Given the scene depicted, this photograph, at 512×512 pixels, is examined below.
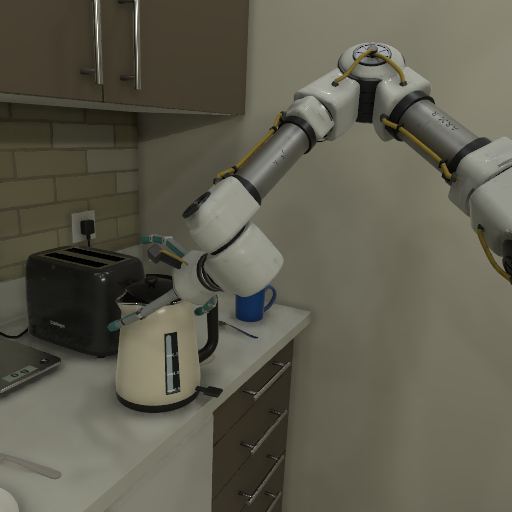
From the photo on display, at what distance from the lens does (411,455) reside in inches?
50.43

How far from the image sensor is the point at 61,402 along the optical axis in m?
0.843

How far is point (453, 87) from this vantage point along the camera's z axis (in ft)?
3.441

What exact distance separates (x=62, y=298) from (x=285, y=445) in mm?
831

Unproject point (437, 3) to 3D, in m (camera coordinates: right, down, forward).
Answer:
(0.395, -0.550, 1.029)

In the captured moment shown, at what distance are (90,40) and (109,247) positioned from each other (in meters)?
0.750

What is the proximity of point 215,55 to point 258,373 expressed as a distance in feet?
2.545

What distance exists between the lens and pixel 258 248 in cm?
59.4

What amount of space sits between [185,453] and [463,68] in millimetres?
978

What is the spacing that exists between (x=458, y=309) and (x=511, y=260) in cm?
66.2

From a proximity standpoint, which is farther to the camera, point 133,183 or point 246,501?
point 133,183

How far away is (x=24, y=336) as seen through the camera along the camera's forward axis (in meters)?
1.092

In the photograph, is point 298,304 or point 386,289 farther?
point 298,304

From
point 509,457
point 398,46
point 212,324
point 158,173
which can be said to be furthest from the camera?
point 158,173

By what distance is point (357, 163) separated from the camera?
3.879 feet

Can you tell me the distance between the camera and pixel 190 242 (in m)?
1.474

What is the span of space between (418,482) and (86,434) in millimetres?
949

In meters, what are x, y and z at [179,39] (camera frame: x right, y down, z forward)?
(-0.161, -0.456, 0.996)

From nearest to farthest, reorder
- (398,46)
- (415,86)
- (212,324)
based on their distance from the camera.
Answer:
(415,86), (212,324), (398,46)

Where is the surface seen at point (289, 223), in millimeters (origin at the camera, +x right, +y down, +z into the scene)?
(92, -90, 1303)

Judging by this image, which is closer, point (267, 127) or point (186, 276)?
point (186, 276)

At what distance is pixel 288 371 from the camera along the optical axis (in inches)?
53.77

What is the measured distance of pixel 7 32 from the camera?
66.5cm
